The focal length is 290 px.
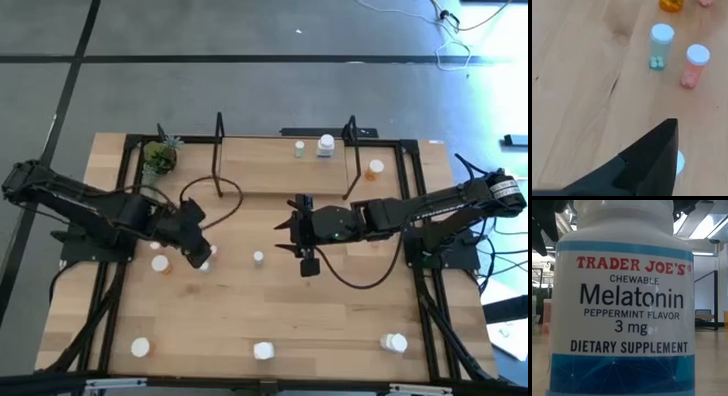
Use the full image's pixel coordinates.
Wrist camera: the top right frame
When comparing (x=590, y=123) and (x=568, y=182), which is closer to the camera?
(x=568, y=182)

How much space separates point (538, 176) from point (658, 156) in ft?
0.860

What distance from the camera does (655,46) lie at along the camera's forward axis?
1.132 feet

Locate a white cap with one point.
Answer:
(677, 162)

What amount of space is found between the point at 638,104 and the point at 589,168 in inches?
3.59

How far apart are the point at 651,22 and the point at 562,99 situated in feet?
0.554

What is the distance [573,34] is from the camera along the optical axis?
1.350 ft

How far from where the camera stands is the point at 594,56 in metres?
0.393

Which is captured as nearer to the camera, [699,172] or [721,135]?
[699,172]

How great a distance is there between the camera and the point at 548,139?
33.4 cm

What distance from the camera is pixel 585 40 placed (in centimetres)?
40.7

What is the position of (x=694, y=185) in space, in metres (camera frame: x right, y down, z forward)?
(0.069, 0.094, 0.307)

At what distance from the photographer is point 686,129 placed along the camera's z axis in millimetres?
341

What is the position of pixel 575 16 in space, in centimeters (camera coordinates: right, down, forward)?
(-7.3, -11.4, 42.8)

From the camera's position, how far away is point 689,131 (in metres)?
0.340

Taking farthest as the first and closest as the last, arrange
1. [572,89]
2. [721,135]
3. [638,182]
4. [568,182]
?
[572,89]
[721,135]
[568,182]
[638,182]

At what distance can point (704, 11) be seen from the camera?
448 mm

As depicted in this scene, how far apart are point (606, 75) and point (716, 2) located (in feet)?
0.756
